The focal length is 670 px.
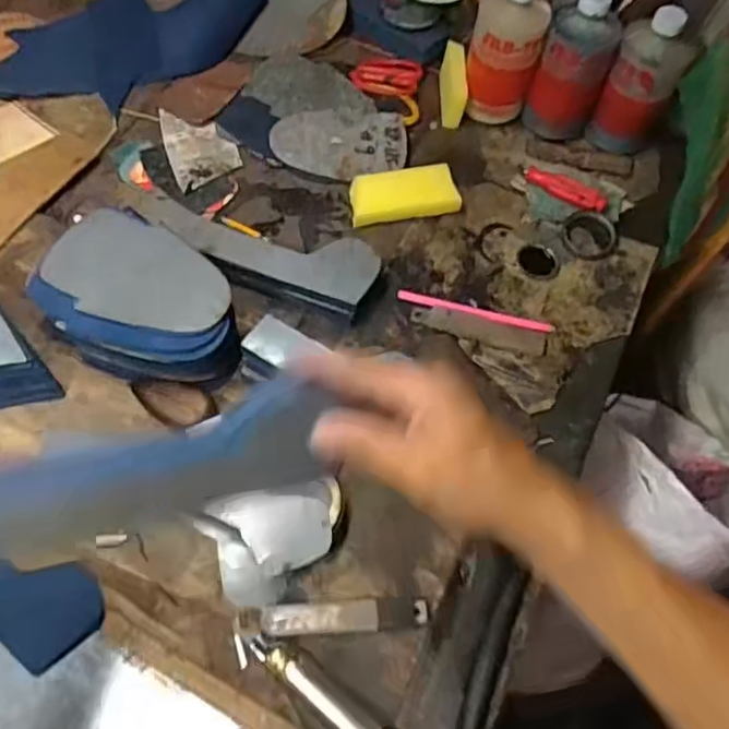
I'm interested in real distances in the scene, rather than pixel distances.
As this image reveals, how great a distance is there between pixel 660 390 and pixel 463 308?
464 mm

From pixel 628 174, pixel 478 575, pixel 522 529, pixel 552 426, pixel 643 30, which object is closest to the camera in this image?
pixel 522 529

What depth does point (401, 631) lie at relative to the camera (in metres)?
0.488

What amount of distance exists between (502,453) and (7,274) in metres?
0.513

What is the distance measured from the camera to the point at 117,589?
48.7cm

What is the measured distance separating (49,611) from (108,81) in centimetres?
57.4

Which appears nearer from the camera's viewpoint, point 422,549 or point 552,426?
point 422,549

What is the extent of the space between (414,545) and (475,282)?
0.282m

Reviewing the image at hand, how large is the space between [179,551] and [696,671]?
0.356m

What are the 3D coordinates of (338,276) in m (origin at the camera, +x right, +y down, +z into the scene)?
(-0.024, -0.081, 0.620)

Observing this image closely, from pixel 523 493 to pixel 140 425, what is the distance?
13.68 inches

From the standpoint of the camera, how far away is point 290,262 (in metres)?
0.620

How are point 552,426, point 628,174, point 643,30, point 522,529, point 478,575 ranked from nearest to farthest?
point 522,529
point 478,575
point 552,426
point 643,30
point 628,174

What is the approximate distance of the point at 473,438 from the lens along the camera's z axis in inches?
12.89

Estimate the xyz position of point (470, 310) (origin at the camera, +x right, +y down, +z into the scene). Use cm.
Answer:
(10.4, -5.3, 65.1)

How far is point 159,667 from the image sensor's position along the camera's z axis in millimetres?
446

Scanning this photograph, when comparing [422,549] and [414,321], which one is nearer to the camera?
[422,549]

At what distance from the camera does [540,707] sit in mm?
1225

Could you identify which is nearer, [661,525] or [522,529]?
[522,529]

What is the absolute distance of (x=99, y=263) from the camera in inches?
21.20

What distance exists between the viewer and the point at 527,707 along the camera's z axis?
4.039 feet

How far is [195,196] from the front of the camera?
693mm

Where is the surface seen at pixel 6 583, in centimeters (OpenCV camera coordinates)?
(-25.1, 15.3, 46.9)
